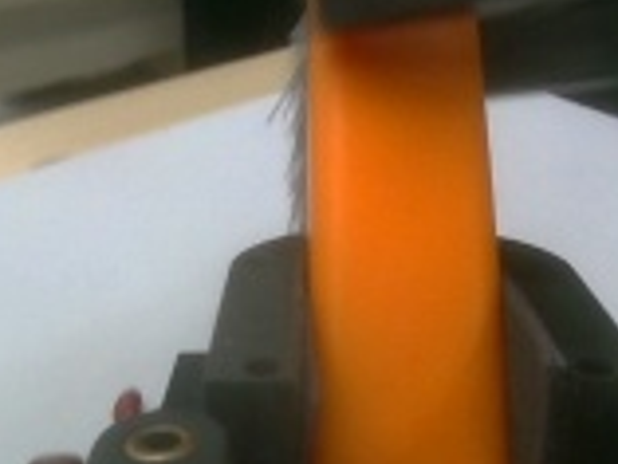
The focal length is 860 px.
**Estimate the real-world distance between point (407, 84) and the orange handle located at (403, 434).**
Roughly 1.5 inches.

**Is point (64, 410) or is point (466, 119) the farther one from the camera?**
Point (64, 410) is more distant.

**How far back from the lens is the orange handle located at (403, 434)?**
3.4 inches or so.

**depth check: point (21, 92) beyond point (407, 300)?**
yes

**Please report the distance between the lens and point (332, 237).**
Point (332, 237) sits about 3.6 inches away.

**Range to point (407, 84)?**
Roughly 3.6 inches from the viewpoint.

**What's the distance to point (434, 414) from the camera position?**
The camera is 3.4 inches from point (434, 414).

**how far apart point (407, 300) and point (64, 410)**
8.0 inches or so.

